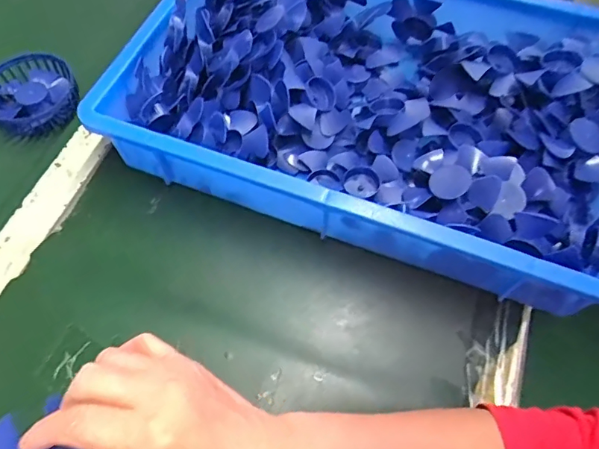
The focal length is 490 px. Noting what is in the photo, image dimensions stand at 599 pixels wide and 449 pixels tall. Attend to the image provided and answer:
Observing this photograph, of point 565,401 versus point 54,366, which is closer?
point 54,366

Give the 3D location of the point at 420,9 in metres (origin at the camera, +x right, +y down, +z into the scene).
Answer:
(0.116, -0.207, 0.475)

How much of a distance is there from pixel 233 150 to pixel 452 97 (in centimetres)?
20.7

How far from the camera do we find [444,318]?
1.307 feet

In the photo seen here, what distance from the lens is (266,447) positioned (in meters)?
0.262

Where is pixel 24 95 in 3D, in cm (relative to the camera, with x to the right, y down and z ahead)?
(-27.1, -12.7, 47.5)

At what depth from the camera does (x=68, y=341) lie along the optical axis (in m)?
0.370

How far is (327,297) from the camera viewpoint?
0.409 meters

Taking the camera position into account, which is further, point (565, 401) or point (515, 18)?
point (565, 401)

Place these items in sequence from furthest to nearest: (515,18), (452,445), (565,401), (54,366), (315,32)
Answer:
(565,401) > (315,32) > (515,18) > (54,366) > (452,445)

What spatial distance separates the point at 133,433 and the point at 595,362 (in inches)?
49.95

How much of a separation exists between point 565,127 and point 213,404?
33.2 cm

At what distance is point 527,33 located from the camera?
467mm

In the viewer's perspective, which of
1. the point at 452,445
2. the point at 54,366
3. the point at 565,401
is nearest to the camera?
the point at 452,445

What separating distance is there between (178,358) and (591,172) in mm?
326

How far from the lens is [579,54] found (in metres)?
0.402

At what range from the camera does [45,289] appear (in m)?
0.392

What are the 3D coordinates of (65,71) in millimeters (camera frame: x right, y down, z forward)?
(-234, -153, 483)

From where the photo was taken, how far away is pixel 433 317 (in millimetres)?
399

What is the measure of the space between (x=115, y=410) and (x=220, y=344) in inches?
5.79

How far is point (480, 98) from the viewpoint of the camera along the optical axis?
45.3 cm

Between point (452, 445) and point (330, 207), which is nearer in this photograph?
point (452, 445)

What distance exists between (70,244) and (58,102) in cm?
15.3
